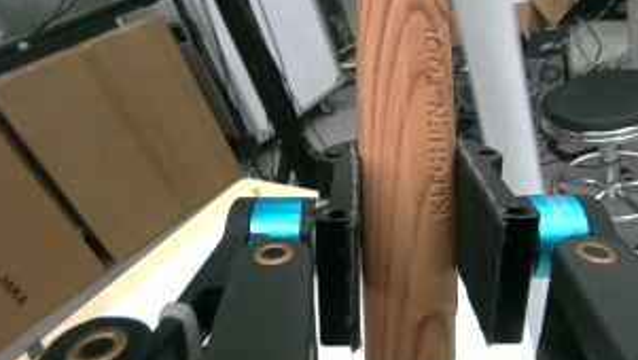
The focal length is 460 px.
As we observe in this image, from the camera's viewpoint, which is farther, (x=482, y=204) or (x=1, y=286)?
(x=1, y=286)

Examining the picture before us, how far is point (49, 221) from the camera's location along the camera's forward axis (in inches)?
76.74

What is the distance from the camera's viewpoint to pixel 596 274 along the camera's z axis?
0.195ft

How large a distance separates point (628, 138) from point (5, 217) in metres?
2.091

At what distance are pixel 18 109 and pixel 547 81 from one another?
6.528 feet

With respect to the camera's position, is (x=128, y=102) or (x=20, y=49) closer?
(x=20, y=49)

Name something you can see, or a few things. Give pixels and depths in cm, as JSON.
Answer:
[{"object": "white pole", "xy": [490, 37], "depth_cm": 15.0}, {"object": "handle", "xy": [403, 140], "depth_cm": 9.5}]

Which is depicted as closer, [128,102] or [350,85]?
[128,102]

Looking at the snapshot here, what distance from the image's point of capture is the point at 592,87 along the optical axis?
112.7cm

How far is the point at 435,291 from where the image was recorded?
94 mm

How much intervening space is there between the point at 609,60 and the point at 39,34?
7.062 feet

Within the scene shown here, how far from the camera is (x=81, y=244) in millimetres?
2038

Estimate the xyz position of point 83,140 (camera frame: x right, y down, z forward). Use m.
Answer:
(-0.963, -0.164, 1.976)

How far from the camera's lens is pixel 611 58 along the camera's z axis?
1.953 meters

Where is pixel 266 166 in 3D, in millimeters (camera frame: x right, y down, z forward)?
(-248, -68, 2247)

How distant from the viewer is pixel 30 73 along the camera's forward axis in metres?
1.835

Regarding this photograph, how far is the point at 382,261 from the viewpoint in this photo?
9.5cm

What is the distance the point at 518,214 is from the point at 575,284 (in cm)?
1.5
